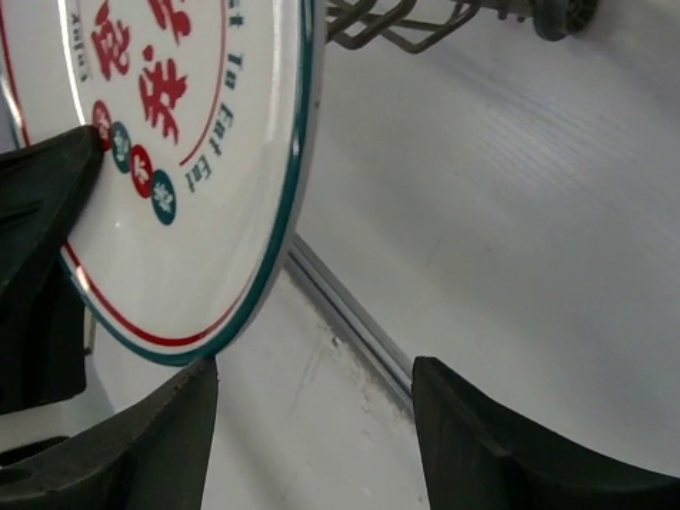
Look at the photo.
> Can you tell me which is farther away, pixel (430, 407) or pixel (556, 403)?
pixel (556, 403)
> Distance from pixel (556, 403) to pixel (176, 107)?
28.6 cm
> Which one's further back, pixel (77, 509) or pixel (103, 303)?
pixel (103, 303)
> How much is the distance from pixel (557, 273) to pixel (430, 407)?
23.7 cm
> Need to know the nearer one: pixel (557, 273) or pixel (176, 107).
pixel (176, 107)
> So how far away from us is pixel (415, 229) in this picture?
41.4 cm
